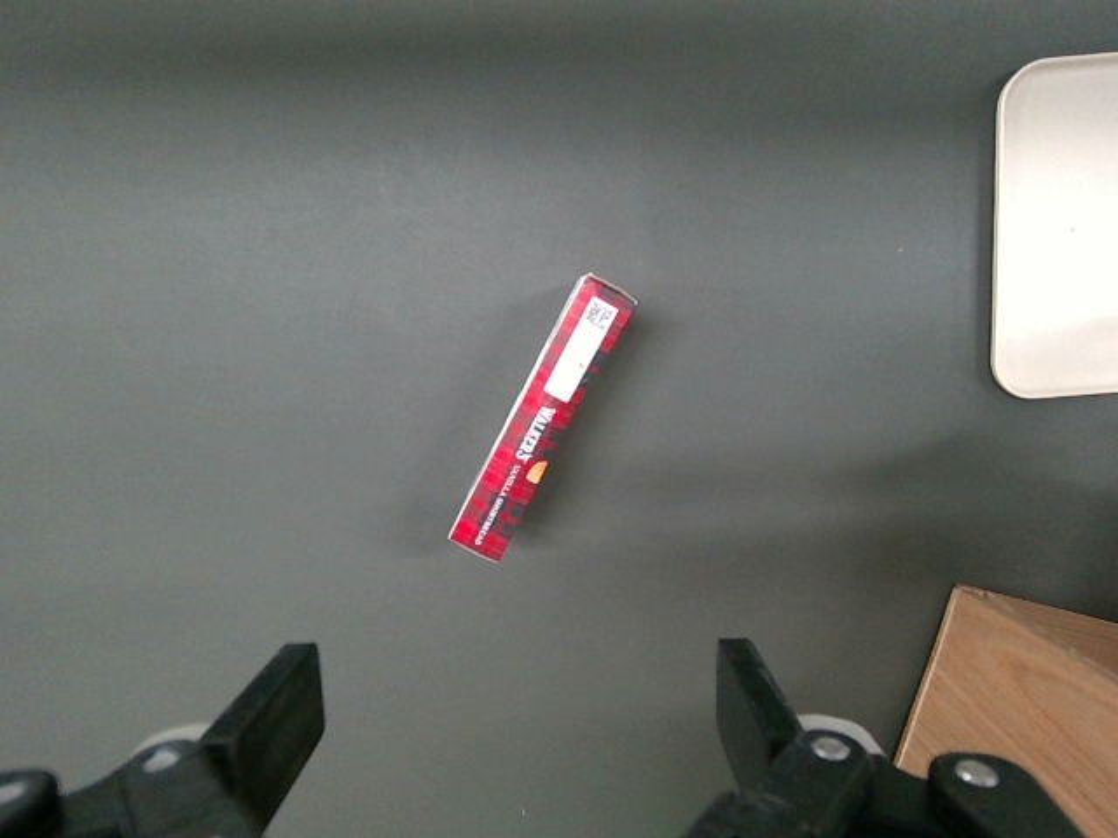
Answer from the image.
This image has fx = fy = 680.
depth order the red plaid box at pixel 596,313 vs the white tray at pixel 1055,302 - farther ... the white tray
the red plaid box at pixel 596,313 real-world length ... 21.5 centimeters
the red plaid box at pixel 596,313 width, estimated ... 4.1 centimeters
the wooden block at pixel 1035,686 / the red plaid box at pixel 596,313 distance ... 40.8 centimeters
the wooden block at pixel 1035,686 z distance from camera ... 47.9 centimeters
